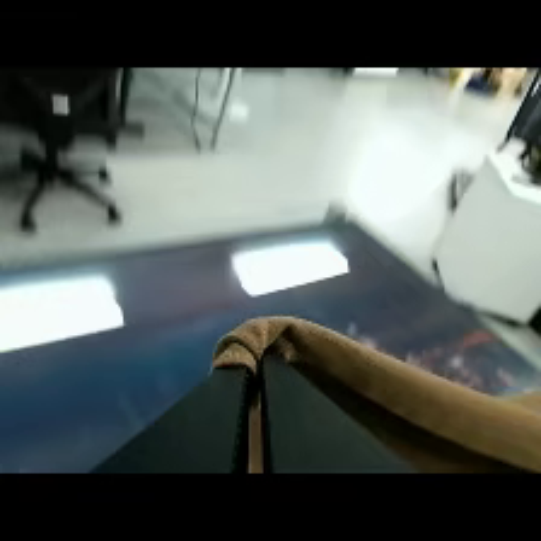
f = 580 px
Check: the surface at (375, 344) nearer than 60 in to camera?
Yes.

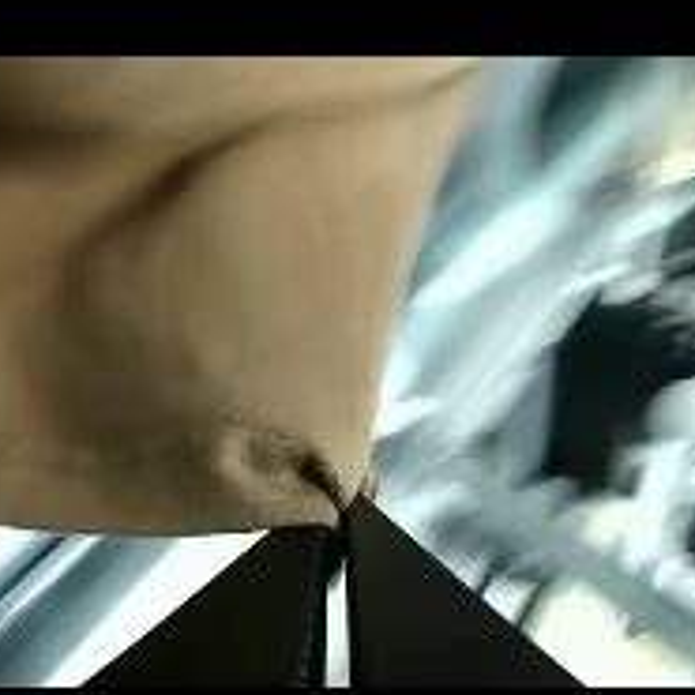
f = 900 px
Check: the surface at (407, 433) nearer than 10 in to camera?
No.

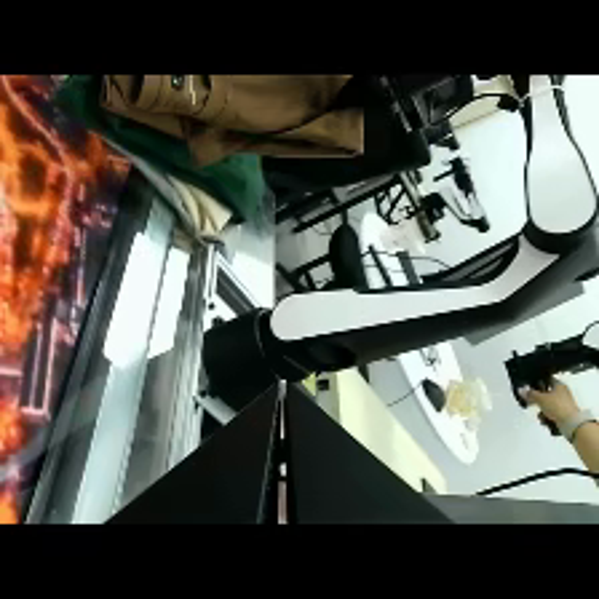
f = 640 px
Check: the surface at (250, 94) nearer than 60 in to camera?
Yes.

